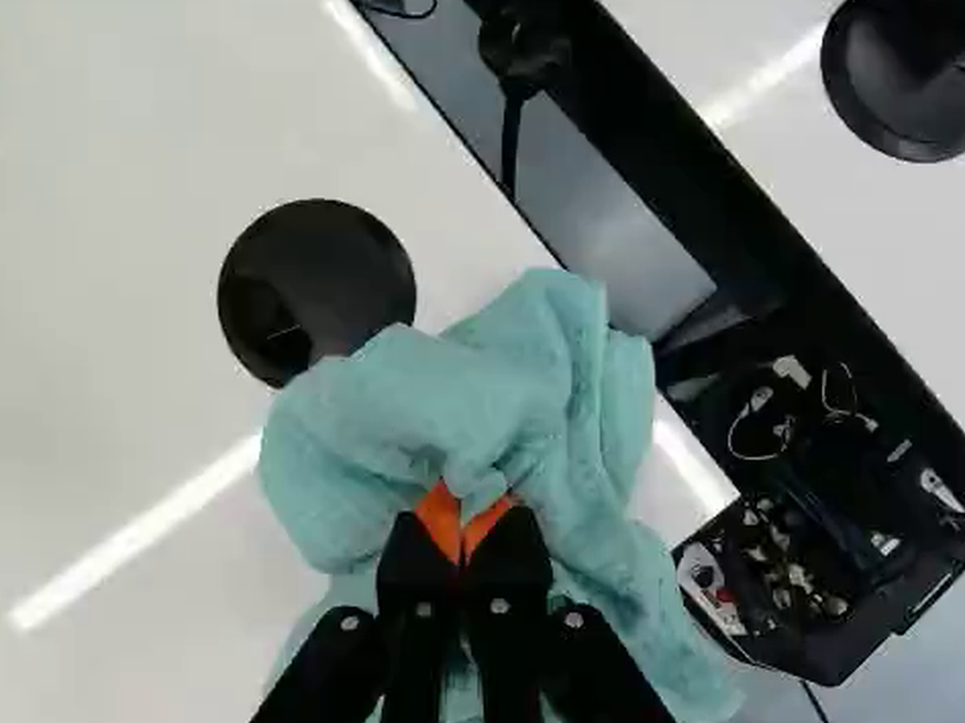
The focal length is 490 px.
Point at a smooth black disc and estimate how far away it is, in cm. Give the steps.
Pixel: (282, 272)
Endpoints: (223, 324), (397, 239)
Span in pixels = sqrt((397 - 223)**2 + (324 - 239)**2) = 194 px
Actual span ~ 8.7 cm
Depth = focal length * actual span / span in pixels = 490 * 8.7 / 194 = 22.0 cm
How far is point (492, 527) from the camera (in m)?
0.138
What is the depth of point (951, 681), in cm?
97.7
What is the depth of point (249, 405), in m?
0.217
